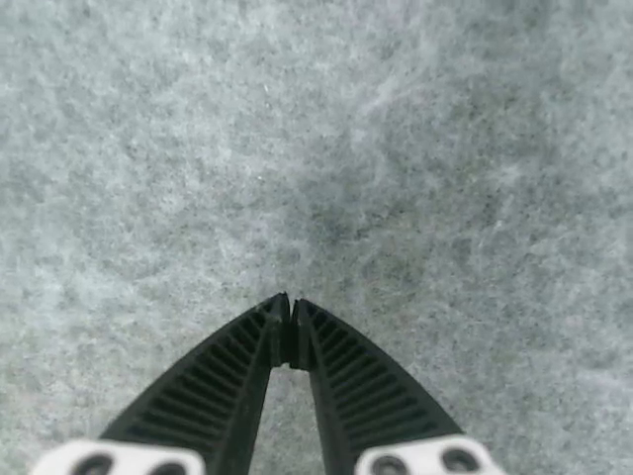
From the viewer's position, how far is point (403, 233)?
135mm

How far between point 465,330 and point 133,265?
0.104 m

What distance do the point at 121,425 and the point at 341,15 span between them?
113mm

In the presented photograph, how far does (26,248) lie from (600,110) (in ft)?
0.570

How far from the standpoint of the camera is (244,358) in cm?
10.3

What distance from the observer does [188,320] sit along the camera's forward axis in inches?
5.39

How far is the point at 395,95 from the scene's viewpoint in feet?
0.422

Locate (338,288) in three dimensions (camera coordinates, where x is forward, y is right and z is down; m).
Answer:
(0.137, 0.004, 0.016)

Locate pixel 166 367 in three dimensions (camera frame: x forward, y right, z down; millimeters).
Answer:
(139, -50, 40)

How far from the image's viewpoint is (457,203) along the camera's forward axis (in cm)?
13.4

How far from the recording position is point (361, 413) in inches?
3.39

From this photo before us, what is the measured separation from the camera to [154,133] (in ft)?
0.422

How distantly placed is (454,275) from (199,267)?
7.8 centimetres

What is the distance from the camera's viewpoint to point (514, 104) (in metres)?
0.130

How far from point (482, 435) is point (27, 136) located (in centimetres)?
16.7

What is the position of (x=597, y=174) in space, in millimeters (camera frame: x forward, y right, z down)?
(134, 81, -19)

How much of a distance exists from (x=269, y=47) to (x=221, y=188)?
0.138 ft

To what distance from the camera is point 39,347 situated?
0.447 feet
